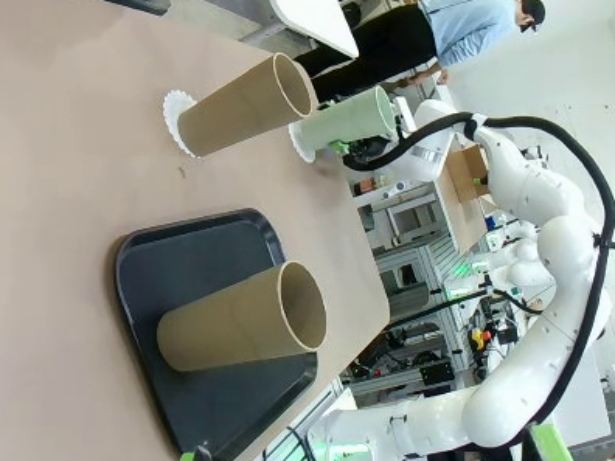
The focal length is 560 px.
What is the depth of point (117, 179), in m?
0.56
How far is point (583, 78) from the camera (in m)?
5.00
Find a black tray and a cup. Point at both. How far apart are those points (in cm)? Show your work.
Black tray: at (218, 409), depth ≈ 61.4 cm
Cup: at (263, 317), depth ≈ 48.9 cm
Gap in the image plane ≈ 13.0 cm
Depth gap = 61.4 - 48.9 = 12.5 cm
Straight-line distance = √(gap in the image plane² + depth gap²) = √(13.0² + 12.5²) = 18.0 cm
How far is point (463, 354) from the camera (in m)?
2.60
